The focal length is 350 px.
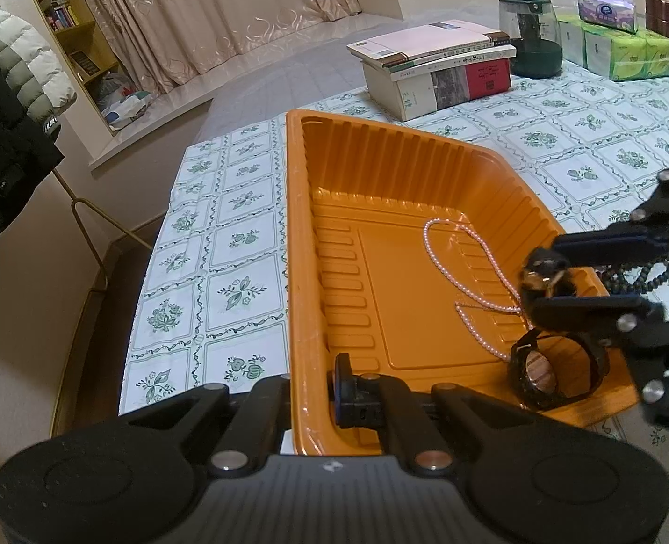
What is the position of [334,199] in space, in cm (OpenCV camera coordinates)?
(0.0, -6.0, 28.4)

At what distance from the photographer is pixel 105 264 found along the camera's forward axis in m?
1.358

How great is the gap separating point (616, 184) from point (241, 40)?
192.7 cm

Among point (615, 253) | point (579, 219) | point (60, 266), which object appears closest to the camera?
point (615, 253)

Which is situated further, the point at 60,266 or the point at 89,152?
the point at 89,152

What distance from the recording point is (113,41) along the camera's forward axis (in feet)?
4.531

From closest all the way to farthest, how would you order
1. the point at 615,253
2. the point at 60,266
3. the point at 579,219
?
the point at 615,253, the point at 579,219, the point at 60,266

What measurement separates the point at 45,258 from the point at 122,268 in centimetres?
44.0

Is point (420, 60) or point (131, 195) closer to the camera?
point (420, 60)

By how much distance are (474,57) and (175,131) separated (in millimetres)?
1182

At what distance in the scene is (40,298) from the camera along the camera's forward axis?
3.051 ft

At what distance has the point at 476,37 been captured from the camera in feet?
1.369

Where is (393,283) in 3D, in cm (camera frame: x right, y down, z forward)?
(4.0, 0.8, 23.3)

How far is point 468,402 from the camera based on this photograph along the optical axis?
7.8 cm

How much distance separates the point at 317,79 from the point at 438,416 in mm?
826

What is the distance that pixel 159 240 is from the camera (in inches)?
17.55

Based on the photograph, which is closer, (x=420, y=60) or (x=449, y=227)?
(x=449, y=227)

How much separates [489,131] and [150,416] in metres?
0.467

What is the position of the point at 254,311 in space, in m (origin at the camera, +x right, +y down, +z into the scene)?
(-0.075, 0.037, 0.316)

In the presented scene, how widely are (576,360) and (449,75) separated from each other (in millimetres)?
445

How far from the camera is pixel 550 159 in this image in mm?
334

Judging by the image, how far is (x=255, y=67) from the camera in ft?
3.826

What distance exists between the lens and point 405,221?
0.284 meters
